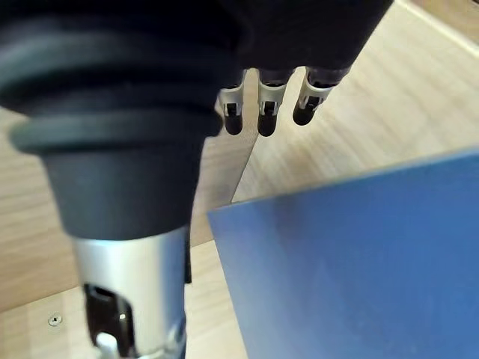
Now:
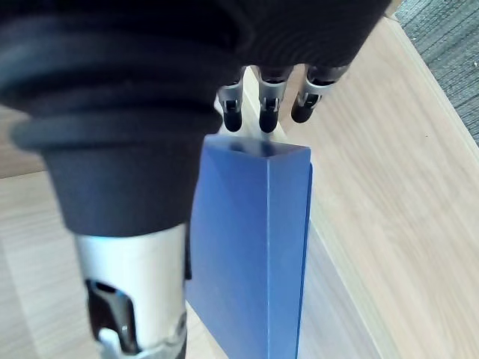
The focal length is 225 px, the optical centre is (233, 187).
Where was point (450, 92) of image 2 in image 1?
out of view
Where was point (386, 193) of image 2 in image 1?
out of view
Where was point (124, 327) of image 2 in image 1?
moved
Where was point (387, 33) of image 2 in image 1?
out of view
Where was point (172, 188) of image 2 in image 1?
on the gripper
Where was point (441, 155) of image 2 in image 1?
out of view
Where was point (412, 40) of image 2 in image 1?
out of view
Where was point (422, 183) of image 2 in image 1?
out of view
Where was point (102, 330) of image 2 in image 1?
on the gripper
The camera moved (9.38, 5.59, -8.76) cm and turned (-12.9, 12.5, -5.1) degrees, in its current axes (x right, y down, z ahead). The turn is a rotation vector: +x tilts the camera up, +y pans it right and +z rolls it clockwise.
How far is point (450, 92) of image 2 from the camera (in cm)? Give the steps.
Match in image 1: out of view, so can't triangulate
Depth ≈ 39.8 cm
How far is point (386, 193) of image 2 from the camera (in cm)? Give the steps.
Match in image 1: out of view, so can't triangulate
Depth ≈ 46.7 cm
